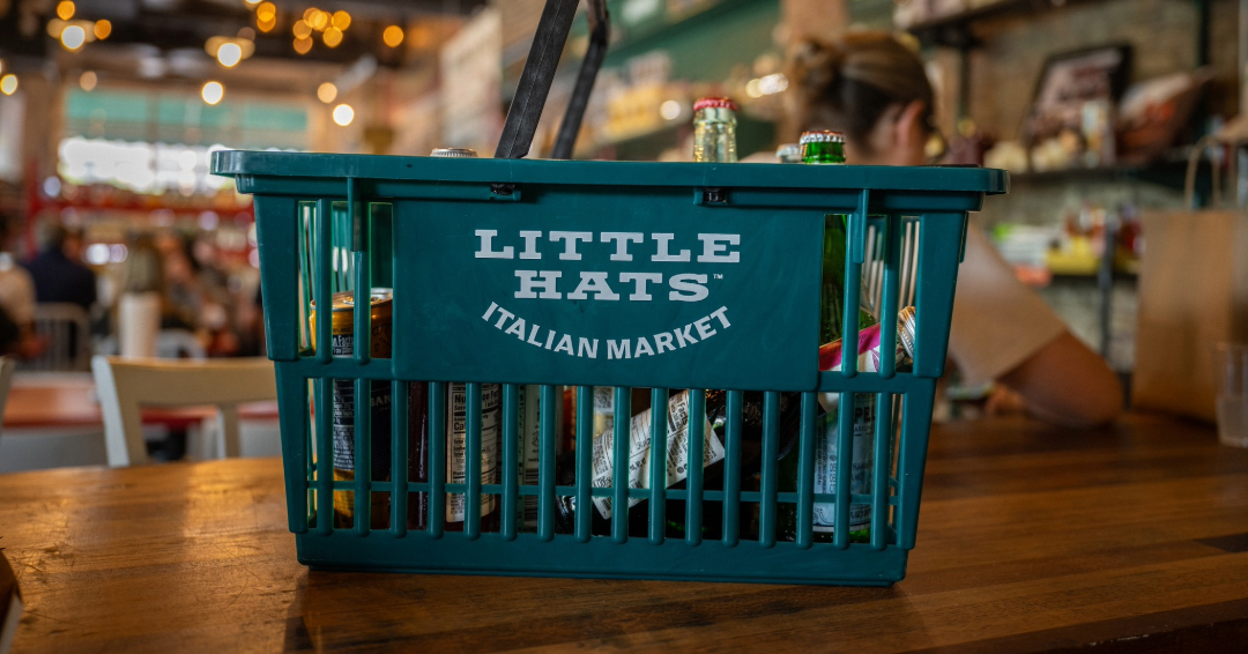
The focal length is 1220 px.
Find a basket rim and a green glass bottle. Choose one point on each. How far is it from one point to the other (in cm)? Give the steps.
Basket rim: pixel (609, 175), depth ≈ 66.4 cm
Green glass bottle: pixel (862, 401), depth ≈ 70.5 cm
Gap in the image plane ≈ 19.3 cm
Depth gap = 70.5 - 66.4 = 4.1 cm
Distance = √(gap in the image plane² + depth gap²) = √(19.3² + 4.1²) = 19.7 cm
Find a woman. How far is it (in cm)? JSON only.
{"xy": [987, 285], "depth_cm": 136.1}
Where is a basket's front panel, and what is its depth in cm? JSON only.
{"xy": [608, 291], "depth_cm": 68.0}
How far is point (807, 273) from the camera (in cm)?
68.4
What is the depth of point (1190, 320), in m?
1.361
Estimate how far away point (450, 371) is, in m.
0.684
